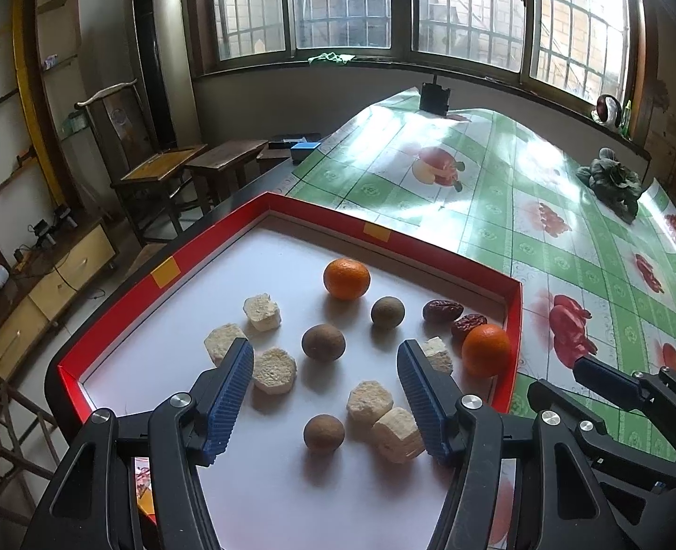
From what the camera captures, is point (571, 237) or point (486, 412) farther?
point (571, 237)

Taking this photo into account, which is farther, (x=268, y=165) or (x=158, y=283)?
(x=268, y=165)

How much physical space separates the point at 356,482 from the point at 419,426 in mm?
74

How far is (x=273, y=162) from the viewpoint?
1181mm

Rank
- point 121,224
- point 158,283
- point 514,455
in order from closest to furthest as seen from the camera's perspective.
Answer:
point 514,455 → point 158,283 → point 121,224

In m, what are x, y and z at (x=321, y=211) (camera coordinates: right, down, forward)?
(-0.015, -0.061, 0.273)

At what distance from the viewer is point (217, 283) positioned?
0.23 meters

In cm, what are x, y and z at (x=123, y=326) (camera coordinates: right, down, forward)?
(-17.1, 4.1, 18.2)

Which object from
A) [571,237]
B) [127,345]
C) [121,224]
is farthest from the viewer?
[121,224]

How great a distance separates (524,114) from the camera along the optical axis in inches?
38.40

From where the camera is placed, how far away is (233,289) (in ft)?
0.74

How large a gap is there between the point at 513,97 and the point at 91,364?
1545 millimetres

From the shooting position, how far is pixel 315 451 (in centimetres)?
13.8

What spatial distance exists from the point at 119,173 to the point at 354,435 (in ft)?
5.52

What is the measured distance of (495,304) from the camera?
22.2cm

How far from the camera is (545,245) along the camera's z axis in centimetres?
28.9

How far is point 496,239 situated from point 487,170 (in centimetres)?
17.2

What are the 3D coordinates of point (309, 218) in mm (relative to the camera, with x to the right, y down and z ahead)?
(-28, -57, 285)

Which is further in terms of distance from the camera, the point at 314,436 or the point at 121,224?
the point at 121,224

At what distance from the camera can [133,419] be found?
0.06 m

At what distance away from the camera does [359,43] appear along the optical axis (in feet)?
4.03

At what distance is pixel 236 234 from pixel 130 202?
151.7 cm

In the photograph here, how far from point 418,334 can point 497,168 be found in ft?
1.20
